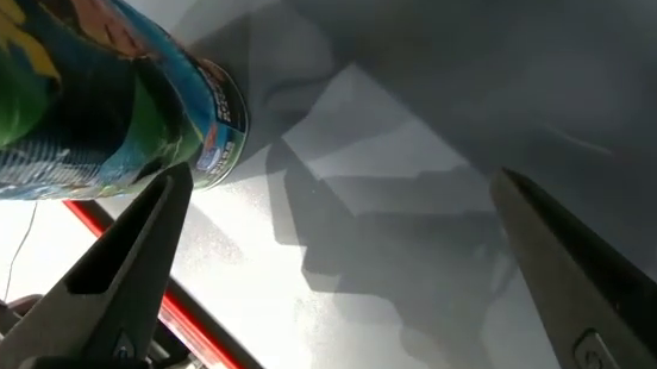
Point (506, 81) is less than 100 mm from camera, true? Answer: Nope
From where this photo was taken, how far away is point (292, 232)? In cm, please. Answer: 19.9 cm
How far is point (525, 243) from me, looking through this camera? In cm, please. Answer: 10.6 cm
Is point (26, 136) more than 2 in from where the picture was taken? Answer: Yep
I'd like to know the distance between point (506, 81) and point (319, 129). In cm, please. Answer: 9.5 cm
